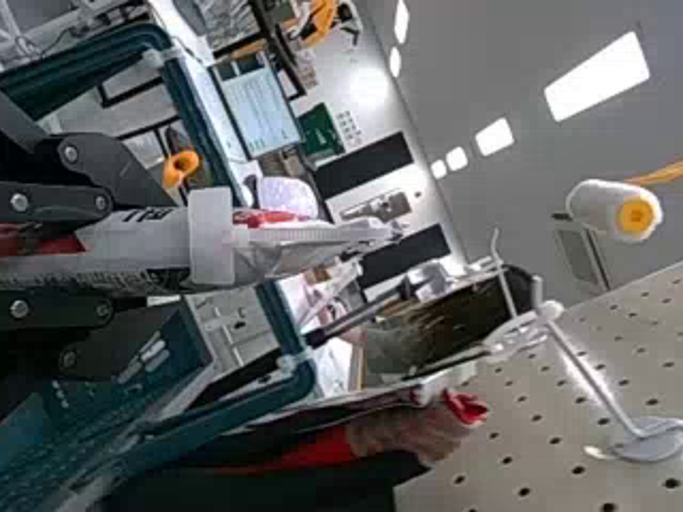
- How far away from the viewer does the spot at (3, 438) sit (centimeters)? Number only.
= 37.8
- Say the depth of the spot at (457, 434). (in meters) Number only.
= 0.197
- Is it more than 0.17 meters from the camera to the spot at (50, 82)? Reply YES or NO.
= YES
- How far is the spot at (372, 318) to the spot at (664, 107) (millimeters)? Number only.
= 2865
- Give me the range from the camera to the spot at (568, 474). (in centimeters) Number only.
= 22.7
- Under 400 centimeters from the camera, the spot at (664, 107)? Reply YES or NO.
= YES
